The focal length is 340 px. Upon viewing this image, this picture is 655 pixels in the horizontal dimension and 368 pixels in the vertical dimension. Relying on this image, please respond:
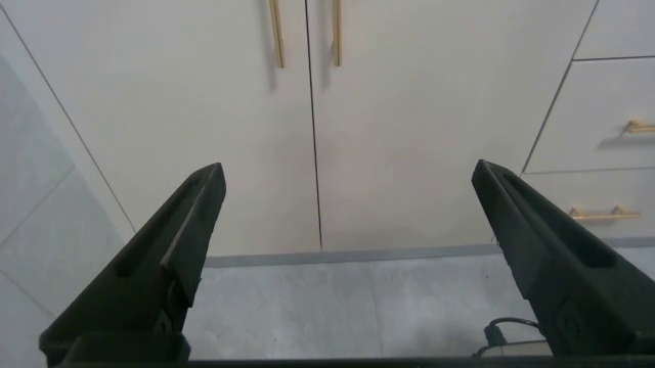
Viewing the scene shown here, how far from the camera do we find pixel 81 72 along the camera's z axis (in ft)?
1.61

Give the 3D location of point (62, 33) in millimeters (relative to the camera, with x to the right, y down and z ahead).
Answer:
(-365, -223, 457)

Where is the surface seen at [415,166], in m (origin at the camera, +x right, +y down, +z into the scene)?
(0.171, -0.049, 0.630)

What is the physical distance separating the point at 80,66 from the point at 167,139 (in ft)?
0.52

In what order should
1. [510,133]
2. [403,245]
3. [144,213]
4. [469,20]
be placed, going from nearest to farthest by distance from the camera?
[469,20] → [510,133] → [144,213] → [403,245]

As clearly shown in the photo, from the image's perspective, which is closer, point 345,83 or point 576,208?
point 345,83

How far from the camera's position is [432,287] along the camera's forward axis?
812 millimetres

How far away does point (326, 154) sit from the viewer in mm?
605

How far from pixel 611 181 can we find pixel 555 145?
194 millimetres

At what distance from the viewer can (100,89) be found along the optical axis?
509 mm

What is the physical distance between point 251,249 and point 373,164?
34.6cm

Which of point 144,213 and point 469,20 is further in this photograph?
point 144,213

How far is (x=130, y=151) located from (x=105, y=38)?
191mm

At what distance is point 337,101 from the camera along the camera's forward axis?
540mm

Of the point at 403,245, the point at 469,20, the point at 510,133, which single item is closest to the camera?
the point at 469,20

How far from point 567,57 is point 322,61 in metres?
0.38

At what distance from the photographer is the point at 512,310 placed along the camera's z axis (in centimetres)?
76.5

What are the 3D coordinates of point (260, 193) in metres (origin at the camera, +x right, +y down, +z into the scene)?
(-0.126, 0.004, 0.657)

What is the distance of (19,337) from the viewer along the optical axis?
487 mm

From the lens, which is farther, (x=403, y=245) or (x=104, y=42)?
(x=403, y=245)

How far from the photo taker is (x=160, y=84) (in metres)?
0.51

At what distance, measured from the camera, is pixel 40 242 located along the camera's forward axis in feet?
1.72

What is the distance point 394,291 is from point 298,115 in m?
0.50
